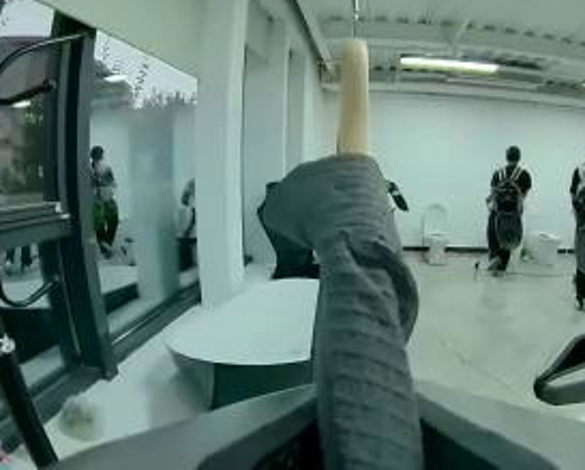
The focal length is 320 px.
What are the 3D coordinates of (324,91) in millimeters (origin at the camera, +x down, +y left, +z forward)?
(-2078, -407, 4432)

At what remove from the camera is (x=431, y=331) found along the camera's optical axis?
7.744 ft

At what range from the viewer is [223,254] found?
73.49 inches

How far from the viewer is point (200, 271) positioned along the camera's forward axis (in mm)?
1910

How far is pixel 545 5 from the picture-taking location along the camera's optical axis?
6.431 ft

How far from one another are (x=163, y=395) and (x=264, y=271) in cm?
152.6

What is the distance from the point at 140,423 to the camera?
104.3cm

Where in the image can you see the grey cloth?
(369, 391)

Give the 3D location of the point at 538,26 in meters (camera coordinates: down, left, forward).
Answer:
(-2.199, -2.430, 2.339)

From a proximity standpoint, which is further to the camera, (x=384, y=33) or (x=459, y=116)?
(x=459, y=116)

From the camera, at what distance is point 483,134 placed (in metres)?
3.988

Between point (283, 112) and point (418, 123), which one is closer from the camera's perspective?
point (283, 112)

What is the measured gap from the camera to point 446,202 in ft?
14.123

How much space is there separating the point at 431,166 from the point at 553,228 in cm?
223.4

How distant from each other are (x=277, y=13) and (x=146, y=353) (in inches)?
105.91

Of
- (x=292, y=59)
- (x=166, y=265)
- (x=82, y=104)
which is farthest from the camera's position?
(x=292, y=59)

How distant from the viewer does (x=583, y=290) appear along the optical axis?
2.353 meters

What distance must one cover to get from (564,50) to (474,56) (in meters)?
1.147
